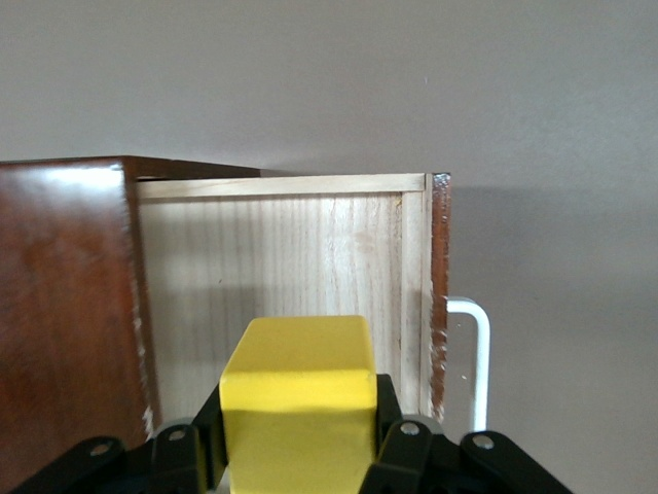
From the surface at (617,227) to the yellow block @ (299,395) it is 355 mm.
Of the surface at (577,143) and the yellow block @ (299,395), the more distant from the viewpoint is the surface at (577,143).
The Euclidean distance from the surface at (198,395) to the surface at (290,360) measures 145 mm.
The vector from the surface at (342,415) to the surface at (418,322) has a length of 123 mm.
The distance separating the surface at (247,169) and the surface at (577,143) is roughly 300 mm.
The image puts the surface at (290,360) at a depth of 137 mm.
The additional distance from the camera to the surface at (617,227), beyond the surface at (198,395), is 101 mm.
